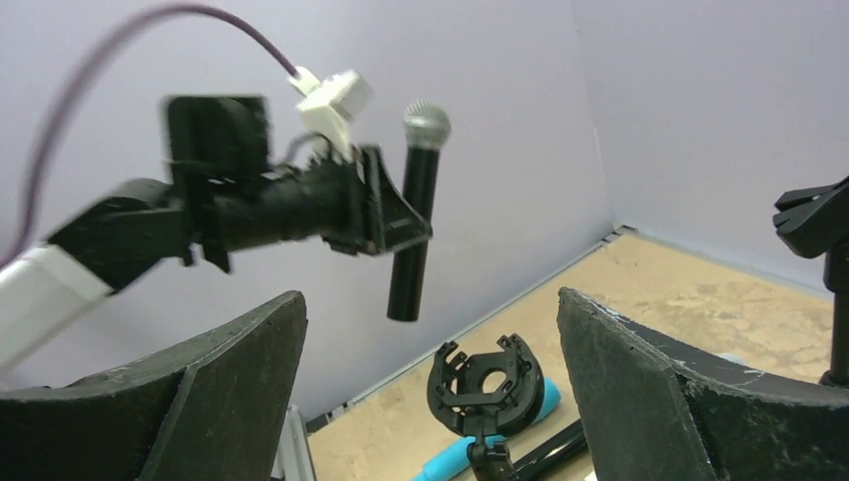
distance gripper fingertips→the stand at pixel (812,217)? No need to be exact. ~27 cm
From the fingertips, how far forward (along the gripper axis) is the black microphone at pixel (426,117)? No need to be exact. ~28 cm
